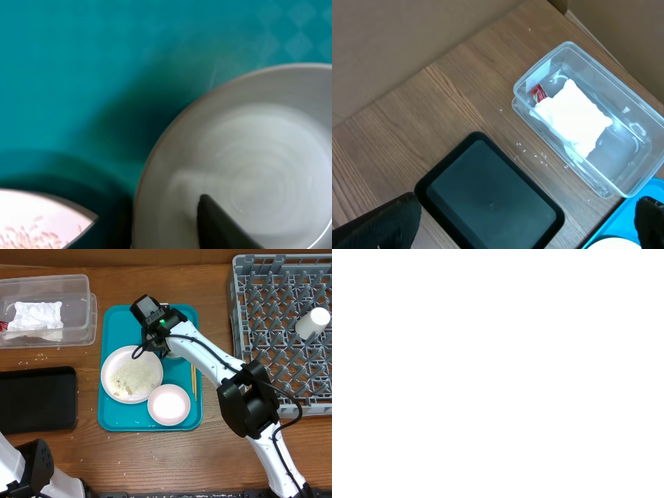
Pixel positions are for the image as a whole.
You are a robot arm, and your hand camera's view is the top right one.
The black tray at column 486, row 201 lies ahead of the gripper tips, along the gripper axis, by 292 mm.
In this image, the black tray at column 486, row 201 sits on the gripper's left.
